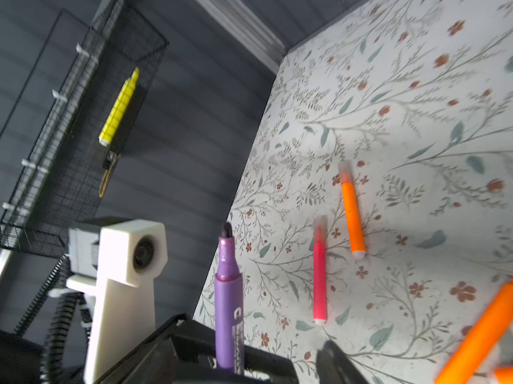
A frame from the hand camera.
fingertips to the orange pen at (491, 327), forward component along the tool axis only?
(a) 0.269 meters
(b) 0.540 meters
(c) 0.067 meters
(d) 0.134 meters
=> c
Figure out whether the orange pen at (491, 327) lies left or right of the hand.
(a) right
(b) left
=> a
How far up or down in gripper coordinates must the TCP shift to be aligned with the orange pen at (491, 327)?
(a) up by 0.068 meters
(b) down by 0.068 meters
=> b
